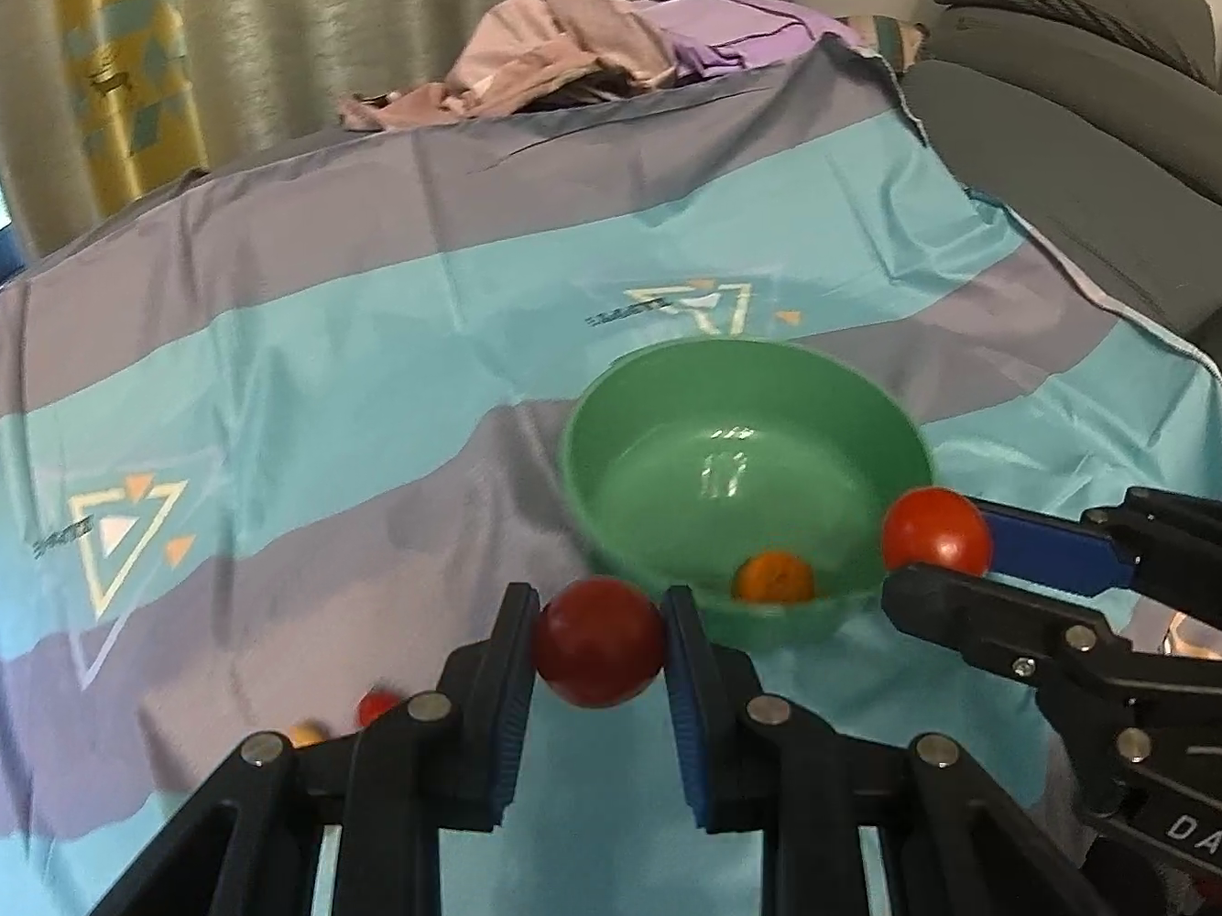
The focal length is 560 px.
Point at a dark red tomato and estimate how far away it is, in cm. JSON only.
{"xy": [598, 643], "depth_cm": 10.2}
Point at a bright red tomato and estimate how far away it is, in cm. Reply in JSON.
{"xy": [937, 528], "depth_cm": 11.0}
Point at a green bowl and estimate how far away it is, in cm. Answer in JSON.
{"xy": [651, 430], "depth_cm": 36.8}
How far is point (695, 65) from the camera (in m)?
0.499
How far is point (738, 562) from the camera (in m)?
0.322
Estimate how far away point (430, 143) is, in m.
0.488
